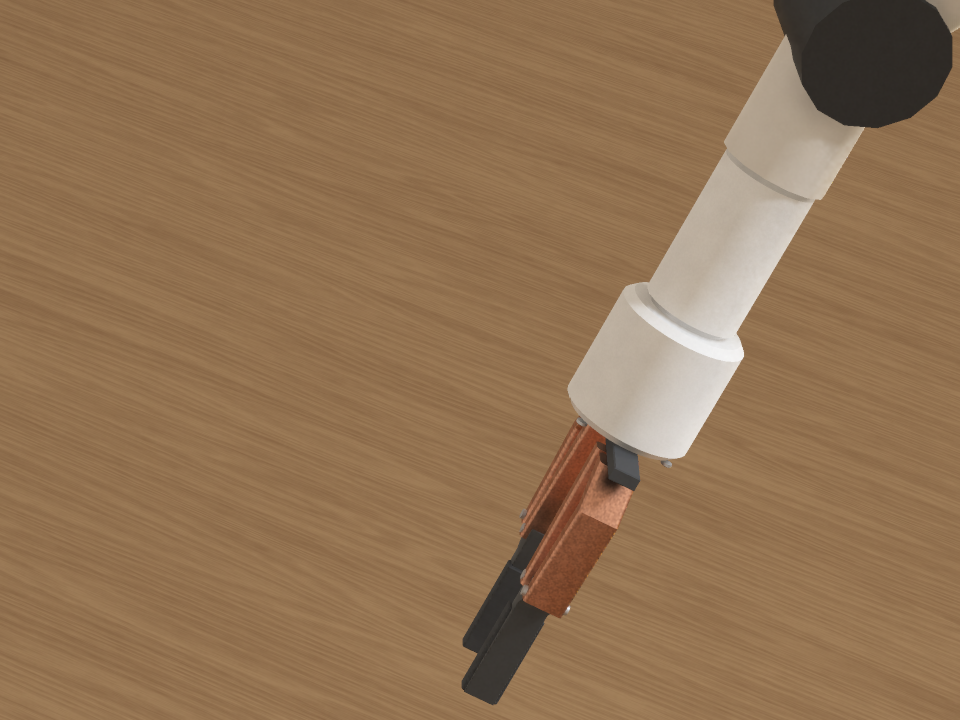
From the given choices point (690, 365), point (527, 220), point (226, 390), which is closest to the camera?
point (690, 365)

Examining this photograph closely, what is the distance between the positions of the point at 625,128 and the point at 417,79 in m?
0.30

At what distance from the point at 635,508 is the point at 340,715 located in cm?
53.1

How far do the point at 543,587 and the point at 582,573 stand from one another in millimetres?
18

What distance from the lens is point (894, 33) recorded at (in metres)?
1.24

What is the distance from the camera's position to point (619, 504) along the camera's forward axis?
1.30 m

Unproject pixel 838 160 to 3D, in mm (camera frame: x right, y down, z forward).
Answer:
(144, -80, 1279)

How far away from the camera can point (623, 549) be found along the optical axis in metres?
3.59

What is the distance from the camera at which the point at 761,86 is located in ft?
4.20

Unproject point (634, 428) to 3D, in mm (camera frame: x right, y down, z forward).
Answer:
(63, 28, 1307)

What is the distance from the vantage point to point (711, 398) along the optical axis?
1313 mm

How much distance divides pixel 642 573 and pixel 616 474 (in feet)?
7.46

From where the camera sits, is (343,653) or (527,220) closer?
(343,653)

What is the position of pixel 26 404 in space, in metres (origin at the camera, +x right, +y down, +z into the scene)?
(-0.521, 0.051, 3.660)

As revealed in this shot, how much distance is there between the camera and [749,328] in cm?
401.0

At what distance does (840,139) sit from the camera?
127.1 cm

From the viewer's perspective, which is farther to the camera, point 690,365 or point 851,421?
point 851,421

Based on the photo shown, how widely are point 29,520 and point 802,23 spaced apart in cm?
233.7

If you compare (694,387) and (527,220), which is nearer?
(694,387)

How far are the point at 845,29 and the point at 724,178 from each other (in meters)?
0.09

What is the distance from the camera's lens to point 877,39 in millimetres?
1240

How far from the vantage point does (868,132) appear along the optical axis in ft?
14.71

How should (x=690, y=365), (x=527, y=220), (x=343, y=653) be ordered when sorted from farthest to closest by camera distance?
1. (x=527, y=220)
2. (x=343, y=653)
3. (x=690, y=365)
